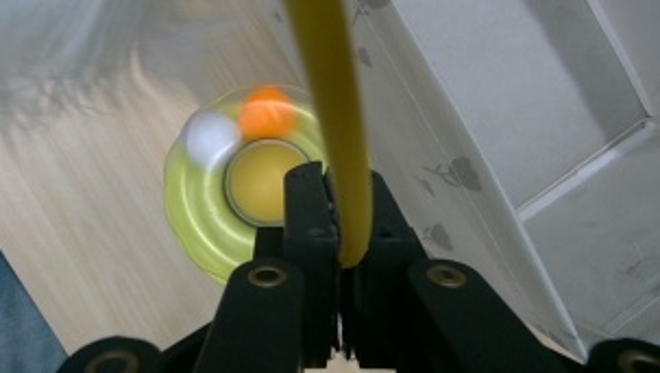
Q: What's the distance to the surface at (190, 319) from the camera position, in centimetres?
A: 37.9 centimeters, roughly.
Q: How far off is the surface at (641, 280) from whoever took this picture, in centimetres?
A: 28.8 centimeters or so.
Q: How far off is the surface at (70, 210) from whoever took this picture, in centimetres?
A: Approximately 35.8 centimeters.
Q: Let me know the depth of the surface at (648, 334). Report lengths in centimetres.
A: Around 25.0 centimeters.
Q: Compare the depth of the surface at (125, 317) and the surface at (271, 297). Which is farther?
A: I think the surface at (125, 317).
